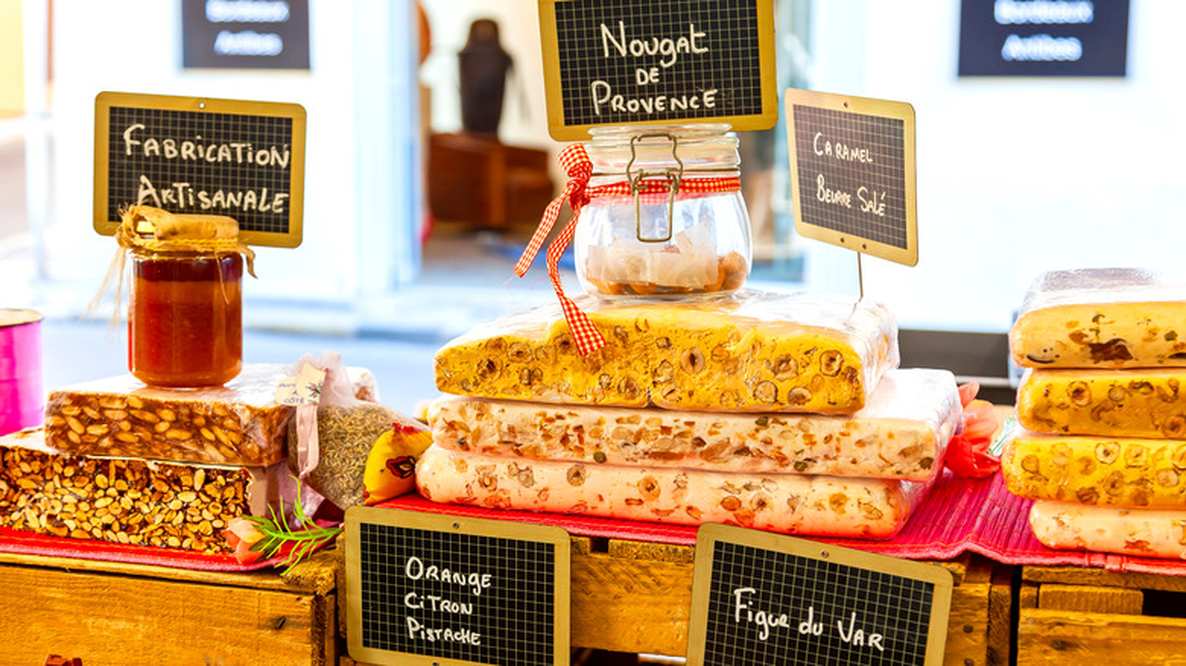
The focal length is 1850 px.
Judging from the image, how far is the stack of nougat blocks @ (695, 414) from the bag of seeds @ (338, 435)? (Unit: m) Tell me briefly. ~0.27 metres
Sanity check: how long is the block of nougat @ (723, 438) really? (Unit: m) Tell me briefly. 0.33 metres end to end.
From where this photo was taken, how far away is the block of nougat @ (723, 438)? (Unit: m) Tell me briefly. It's 1.19 metres away.
Estimate the actual length of the stack of nougat blocks @ (695, 414). (Unit: m) Tell me briefly. It's about 0.34 metres long.
Let me check the distance from the rosemary sprig @ (291, 535) to the block of nougat @ (723, 438). (Unit: m) Tell me briefly. My estimate is 0.31 metres.
